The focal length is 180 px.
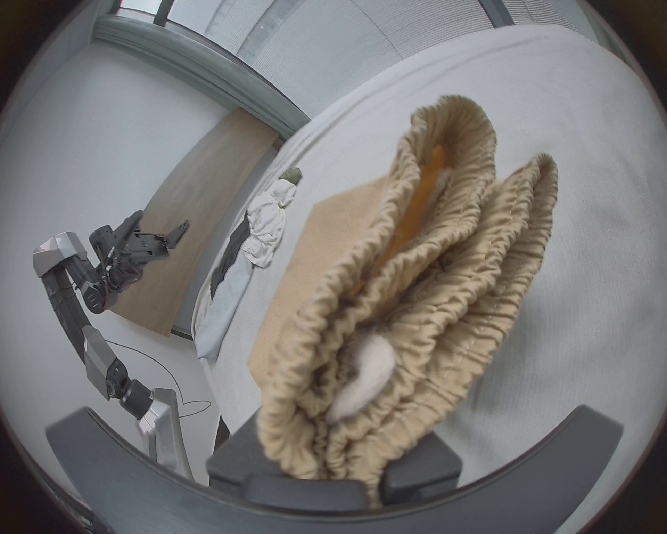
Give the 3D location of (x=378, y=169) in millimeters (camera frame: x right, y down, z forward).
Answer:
(65, -139, 231)

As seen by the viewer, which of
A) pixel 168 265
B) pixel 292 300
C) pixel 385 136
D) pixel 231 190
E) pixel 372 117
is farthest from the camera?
pixel 231 190

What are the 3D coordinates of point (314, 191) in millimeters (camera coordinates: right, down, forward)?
(-37, -157, 354)

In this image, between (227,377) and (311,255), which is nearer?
(311,255)

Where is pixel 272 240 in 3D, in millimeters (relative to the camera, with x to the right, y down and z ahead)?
(-127, -59, 367)

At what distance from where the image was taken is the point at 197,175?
0.797 m

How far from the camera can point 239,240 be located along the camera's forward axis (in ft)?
1.679

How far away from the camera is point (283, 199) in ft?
1.423

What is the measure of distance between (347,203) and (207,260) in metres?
0.943

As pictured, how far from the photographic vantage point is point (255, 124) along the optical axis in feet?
3.356

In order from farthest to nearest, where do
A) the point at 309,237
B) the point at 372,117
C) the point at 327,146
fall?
the point at 327,146
the point at 372,117
the point at 309,237

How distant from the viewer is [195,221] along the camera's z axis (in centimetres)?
78.9

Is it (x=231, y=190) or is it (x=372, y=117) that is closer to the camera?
(x=372, y=117)

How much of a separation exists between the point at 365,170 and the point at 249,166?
1077 millimetres

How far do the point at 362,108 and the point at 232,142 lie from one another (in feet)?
3.199

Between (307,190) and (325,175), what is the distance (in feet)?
0.199

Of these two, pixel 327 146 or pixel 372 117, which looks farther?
pixel 327 146

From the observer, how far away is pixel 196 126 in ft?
2.637

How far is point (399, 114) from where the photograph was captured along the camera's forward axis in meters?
0.258

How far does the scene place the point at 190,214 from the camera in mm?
773

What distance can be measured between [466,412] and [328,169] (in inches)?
16.42

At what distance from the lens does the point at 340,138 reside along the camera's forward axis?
0.394m

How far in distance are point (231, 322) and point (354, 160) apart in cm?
43.1
